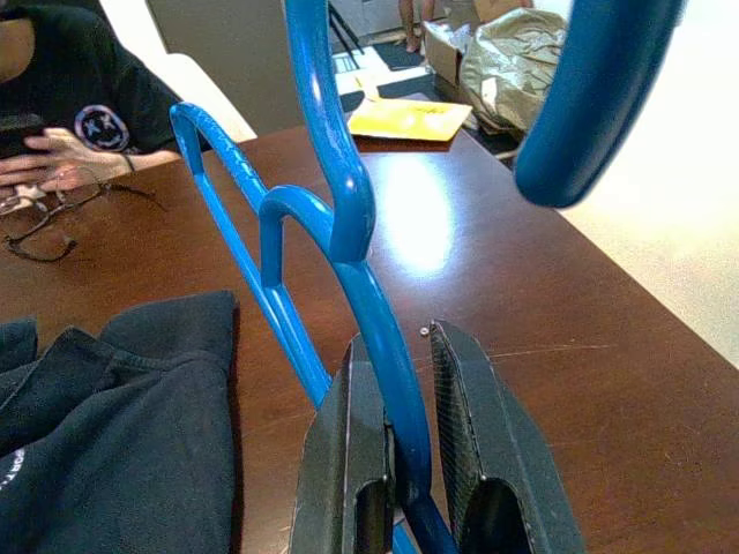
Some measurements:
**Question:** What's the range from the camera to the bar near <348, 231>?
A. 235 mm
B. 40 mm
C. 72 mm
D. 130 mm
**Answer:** C.

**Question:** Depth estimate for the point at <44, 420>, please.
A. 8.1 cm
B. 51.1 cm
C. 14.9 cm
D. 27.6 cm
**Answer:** D.

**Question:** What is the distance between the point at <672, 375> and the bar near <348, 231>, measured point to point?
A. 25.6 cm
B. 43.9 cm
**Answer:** A.

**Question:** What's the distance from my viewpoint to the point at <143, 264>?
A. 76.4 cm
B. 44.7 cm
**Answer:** B.

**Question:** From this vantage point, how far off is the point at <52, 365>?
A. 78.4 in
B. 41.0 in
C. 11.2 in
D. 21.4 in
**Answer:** C.

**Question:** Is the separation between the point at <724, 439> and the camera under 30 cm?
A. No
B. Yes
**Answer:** B.

